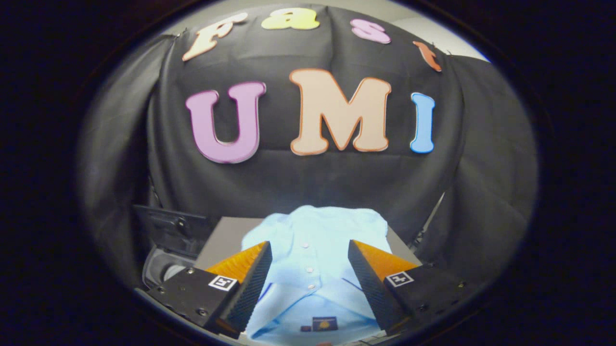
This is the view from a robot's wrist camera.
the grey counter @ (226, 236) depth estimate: 26.5 cm.
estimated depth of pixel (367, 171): 54.8 cm.
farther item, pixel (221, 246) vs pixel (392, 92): Pixel (392, 92).
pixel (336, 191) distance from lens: 56.8 cm.
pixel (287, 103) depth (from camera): 42.5 cm.
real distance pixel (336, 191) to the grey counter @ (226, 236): 40.9 cm.
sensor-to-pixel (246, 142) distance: 47.1 cm.
